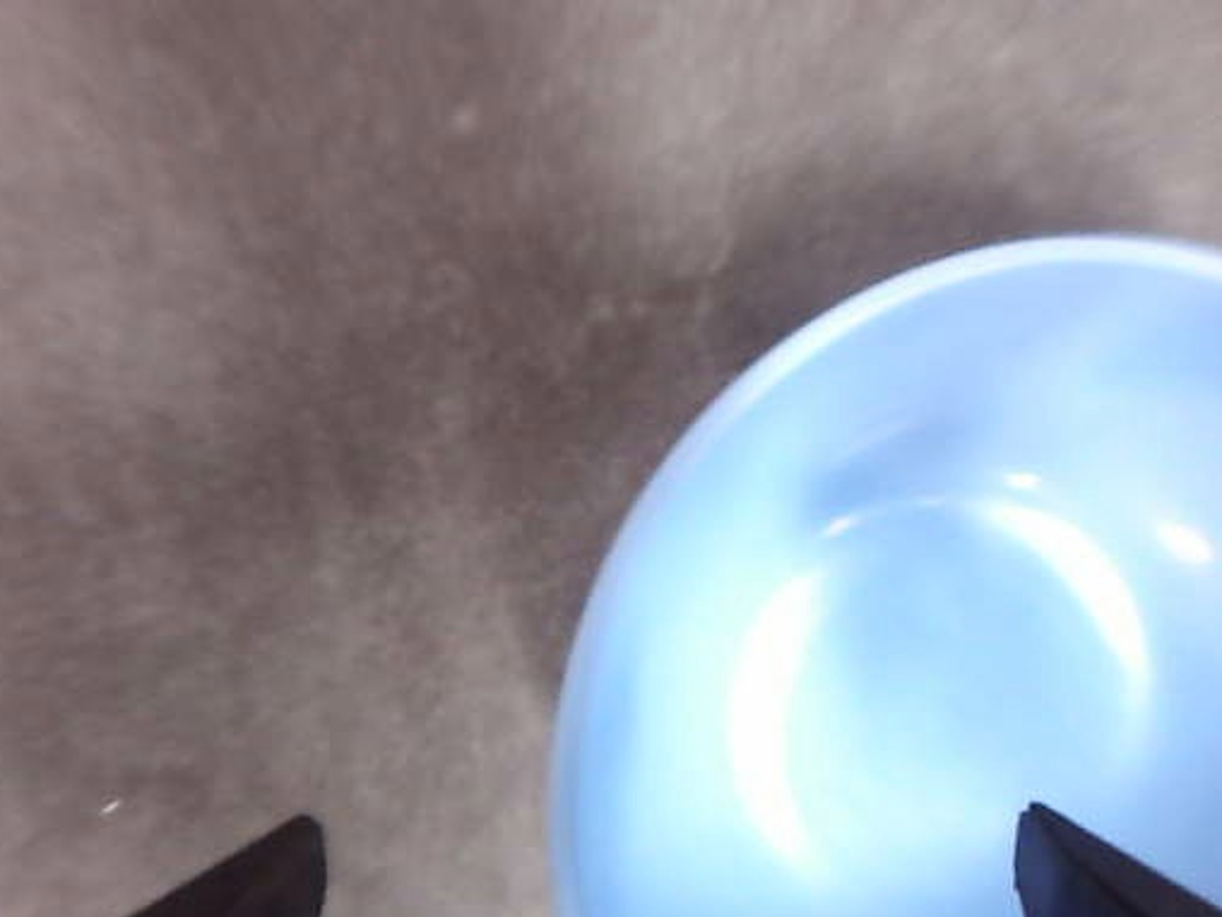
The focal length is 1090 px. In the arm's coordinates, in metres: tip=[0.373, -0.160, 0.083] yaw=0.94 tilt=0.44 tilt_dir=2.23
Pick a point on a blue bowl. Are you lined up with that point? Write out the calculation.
Blue bowl: at (1054, 528)
Going straight down, the gripper lands at: (657, 808)
Error right in the image ≈ 0.066 m
Error up in the image ≈ 0.040 m
Image right, in the arm's axes = (cos(yaw), sin(yaw)) = (cos(0.94), sin(0.94)) = (0.590, 0.808)
Image up, in the arm's axes = (-sin(yaw), cos(yaw)) = (-0.808, 0.590)
Move = error right × image right + error up × image up = 0.066 × (0.590, 0.808) + 0.040 × (-0.808, 0.590) = (0.007, 0.077) m
Target = tip + move = (0.373, -0.160) + (0.007, 0.077) = (0.380, -0.083) m
Length of the move = √(0.007² + 0.077²) = 0.077 m
Lined up (within 0.02 m)? 0.077 ≥ 0.02, so no
